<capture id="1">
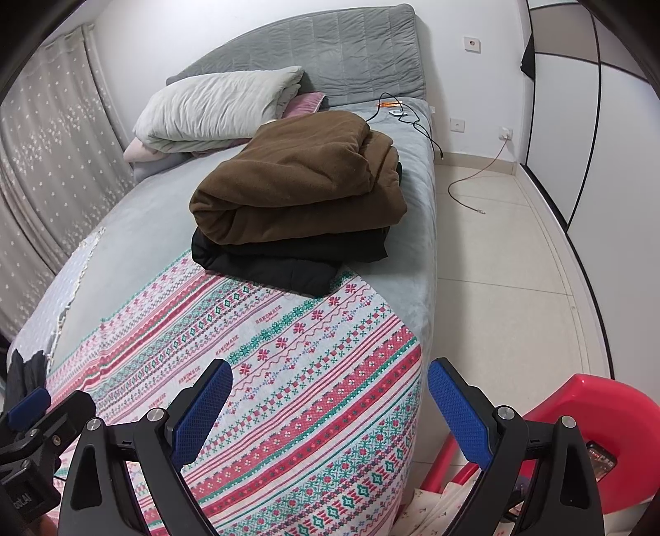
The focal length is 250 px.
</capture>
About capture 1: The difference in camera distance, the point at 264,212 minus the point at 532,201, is -77.4cm.
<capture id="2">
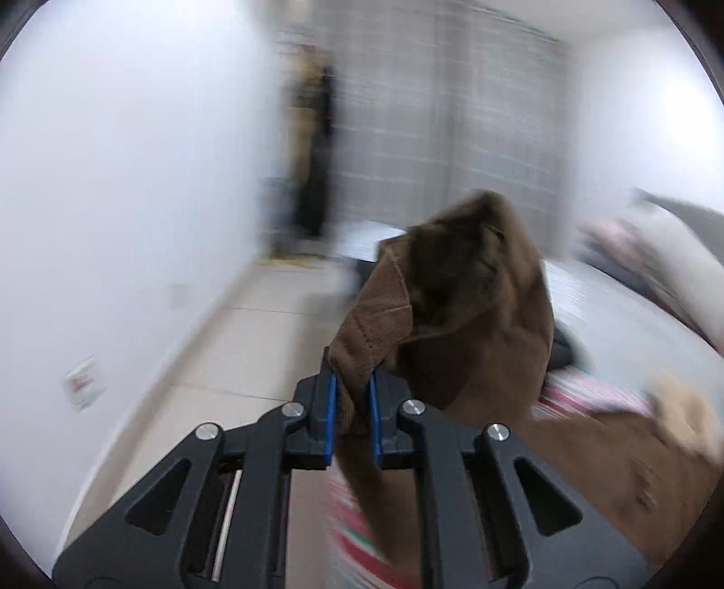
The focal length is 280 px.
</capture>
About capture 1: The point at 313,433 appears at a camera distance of 22.7cm.
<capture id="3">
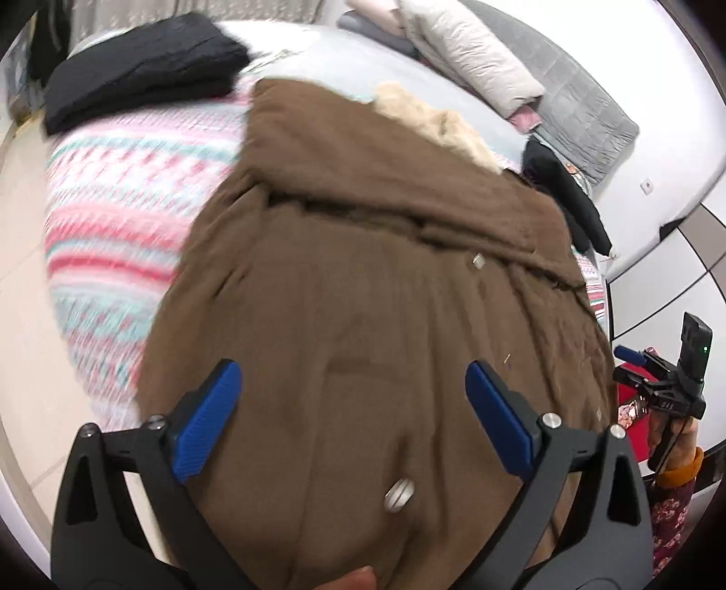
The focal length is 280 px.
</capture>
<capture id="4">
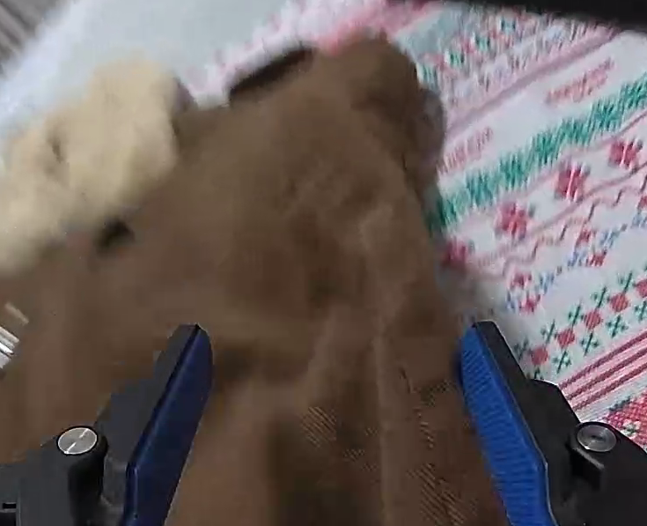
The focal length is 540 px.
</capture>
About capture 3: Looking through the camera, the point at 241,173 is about 18.9cm away.
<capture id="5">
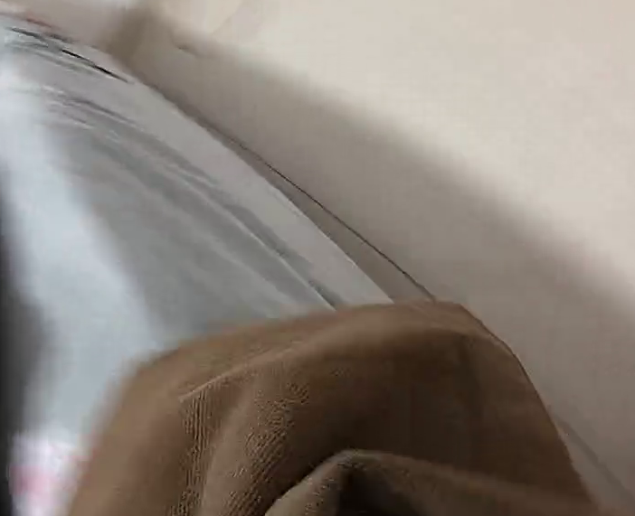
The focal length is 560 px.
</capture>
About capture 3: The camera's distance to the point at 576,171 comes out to 120.1cm.
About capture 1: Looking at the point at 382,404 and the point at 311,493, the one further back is the point at 382,404.
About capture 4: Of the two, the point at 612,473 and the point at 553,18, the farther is the point at 553,18.
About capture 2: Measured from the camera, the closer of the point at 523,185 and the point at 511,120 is the point at 511,120.
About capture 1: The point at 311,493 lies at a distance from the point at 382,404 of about 11.6cm.
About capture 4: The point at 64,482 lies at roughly 6.7cm from the camera.
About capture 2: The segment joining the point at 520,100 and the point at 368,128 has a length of 141.0cm.
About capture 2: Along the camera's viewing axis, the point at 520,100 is 166.6cm out.
